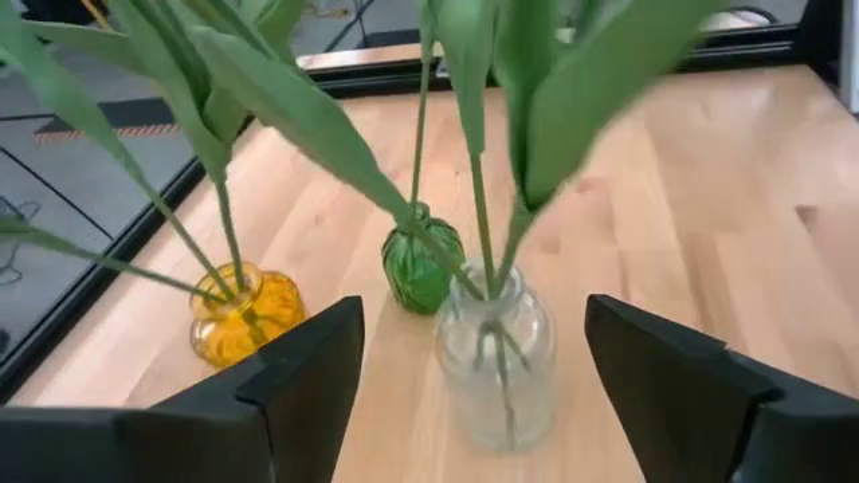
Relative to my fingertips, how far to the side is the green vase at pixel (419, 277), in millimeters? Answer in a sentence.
Measured left/right from the fingertips, the green vase at pixel (419, 277) sits 21 millimeters left.
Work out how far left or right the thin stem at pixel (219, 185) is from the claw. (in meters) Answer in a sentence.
For the fingers to line up with the thin stem at pixel (219, 185), the hand should shift 0.11 meters left.
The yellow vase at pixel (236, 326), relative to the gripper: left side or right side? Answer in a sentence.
To grasp the yellow vase at pixel (236, 326), the jaws have to slide left.
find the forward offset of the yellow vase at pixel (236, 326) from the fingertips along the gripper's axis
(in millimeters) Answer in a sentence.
Counting only the direction the gripper points, the yellow vase at pixel (236, 326) is ahead of the jaw tips by 134 millimeters.
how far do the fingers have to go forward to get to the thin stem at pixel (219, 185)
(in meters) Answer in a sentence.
Depth-wise, along the approach, the thin stem at pixel (219, 185) lies in front of the fingers by 0.10 meters.
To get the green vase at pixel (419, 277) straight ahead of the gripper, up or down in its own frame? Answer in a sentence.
To aim directly at the green vase at pixel (419, 277), the end effector must shift, in its own frame, down.
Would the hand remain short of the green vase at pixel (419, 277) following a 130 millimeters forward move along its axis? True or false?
true
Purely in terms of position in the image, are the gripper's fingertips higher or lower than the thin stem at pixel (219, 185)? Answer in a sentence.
In the image, the gripper's fingertips appear lower than the thin stem at pixel (219, 185).
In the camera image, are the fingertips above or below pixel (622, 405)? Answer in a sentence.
The fingertips appear above pixel (622, 405) in the camera image.
